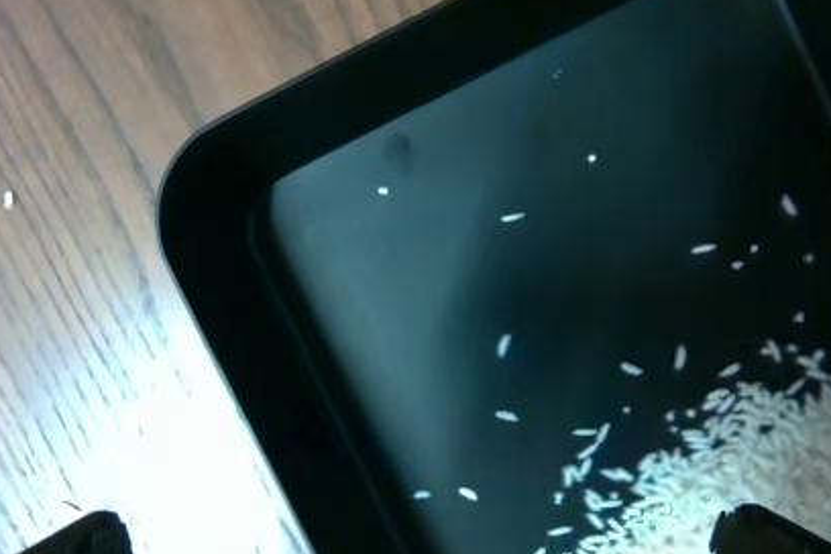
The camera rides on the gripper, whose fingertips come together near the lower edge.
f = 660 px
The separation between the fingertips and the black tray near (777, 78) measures 0.16 m.
